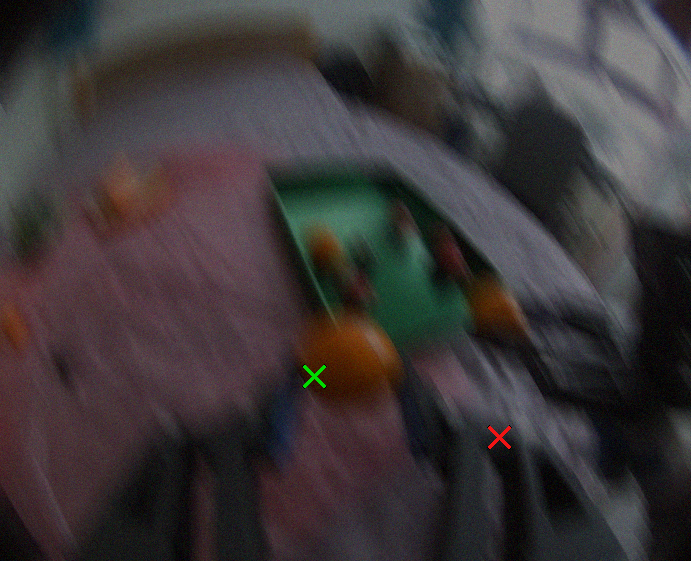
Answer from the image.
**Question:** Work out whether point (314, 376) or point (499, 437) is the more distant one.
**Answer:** point (314, 376)

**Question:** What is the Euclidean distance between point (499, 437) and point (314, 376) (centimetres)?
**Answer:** 7.1 centimeters

